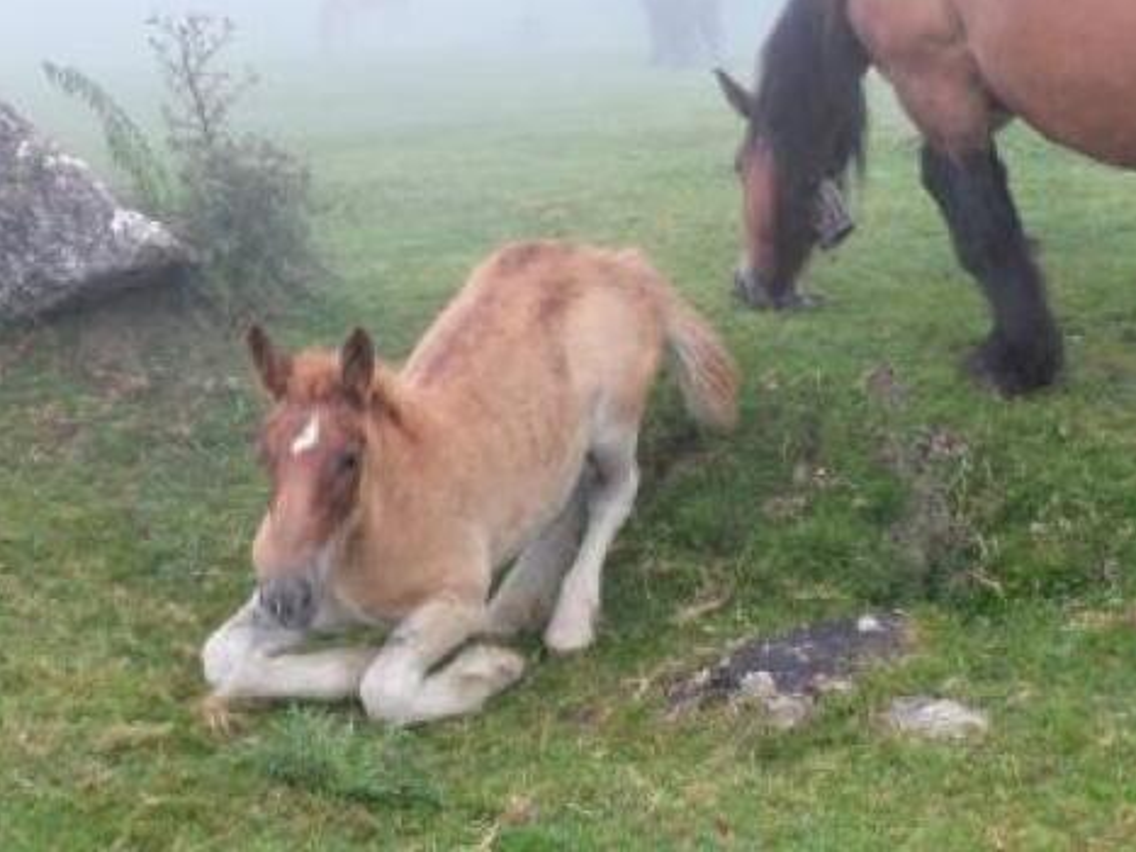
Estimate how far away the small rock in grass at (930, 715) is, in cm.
523.8
